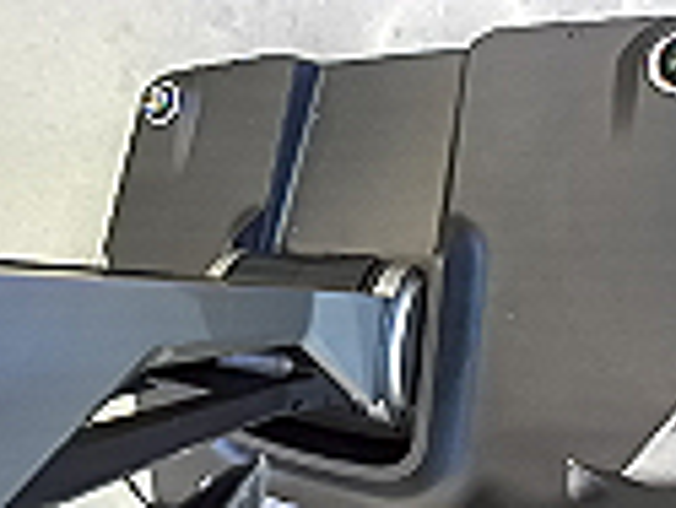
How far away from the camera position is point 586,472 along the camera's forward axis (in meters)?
0.103

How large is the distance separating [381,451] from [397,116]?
331mm

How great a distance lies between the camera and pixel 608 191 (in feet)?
1.239

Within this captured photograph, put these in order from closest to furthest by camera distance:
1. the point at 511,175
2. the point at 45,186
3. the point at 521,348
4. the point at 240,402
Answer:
the point at 240,402 < the point at 521,348 < the point at 511,175 < the point at 45,186

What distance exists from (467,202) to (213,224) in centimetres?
27.4

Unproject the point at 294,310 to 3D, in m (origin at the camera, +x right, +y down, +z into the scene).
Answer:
(-0.022, 0.029, 0.248)

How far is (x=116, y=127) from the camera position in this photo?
0.982 metres

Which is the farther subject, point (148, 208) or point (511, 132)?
point (148, 208)

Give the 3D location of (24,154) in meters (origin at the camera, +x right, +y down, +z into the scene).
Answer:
(-0.658, -0.211, 1.040)

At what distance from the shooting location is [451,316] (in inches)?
14.82

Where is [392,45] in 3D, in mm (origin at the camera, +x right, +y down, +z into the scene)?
(69, -265, 618)

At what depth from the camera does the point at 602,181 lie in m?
0.381

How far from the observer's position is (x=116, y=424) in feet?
0.643

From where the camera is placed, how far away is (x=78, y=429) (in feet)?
0.541

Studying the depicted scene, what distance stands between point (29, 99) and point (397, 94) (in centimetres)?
89.6

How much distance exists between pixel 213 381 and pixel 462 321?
0.639 ft

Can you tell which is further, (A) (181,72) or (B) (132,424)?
(A) (181,72)

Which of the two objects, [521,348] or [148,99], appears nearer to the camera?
[521,348]

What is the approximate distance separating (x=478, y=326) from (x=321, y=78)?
35.2 centimetres

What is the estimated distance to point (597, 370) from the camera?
13.90 inches

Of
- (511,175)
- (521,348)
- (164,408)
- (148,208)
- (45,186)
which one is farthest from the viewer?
(45,186)

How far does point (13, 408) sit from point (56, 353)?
18 millimetres

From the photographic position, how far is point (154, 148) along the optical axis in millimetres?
597
